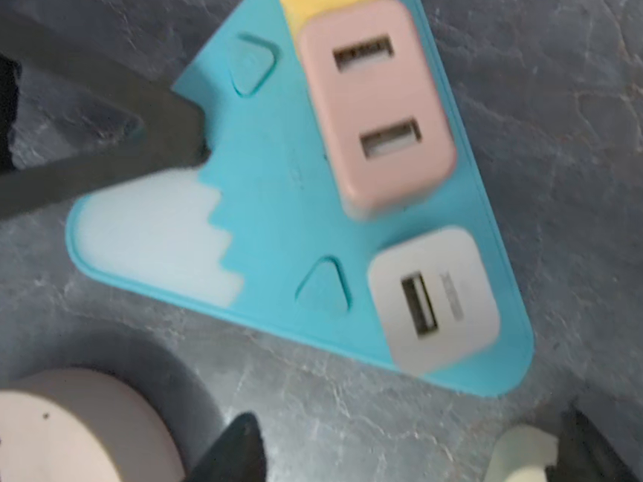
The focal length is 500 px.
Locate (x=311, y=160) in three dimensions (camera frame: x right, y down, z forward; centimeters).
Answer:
(-0.2, -2.1, 13.9)

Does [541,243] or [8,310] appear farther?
[8,310]

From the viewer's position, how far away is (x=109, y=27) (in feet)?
0.695

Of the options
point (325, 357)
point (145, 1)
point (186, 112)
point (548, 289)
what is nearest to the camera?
point (186, 112)

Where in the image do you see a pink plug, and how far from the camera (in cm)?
[378,107], 9.7 cm

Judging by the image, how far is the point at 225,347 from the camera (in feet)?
0.650

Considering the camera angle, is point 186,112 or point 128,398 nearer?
point 186,112

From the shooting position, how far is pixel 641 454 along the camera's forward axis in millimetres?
157

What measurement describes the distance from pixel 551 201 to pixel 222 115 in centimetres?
11.1

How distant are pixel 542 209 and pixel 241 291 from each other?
0.102 m

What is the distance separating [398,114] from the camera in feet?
0.315

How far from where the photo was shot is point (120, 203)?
14.8cm

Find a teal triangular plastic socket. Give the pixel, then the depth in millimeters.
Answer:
(274, 159), 142 millimeters

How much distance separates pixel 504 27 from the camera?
0.549ft

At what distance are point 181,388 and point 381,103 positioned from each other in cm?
14.3

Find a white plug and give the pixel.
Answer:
[433,300]

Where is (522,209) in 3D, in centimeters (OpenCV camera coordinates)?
(7.1, -1.0, 16.7)

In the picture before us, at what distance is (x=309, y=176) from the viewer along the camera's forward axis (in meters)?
0.139

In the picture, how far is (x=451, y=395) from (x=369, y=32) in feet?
0.400

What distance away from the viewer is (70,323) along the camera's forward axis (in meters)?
0.216
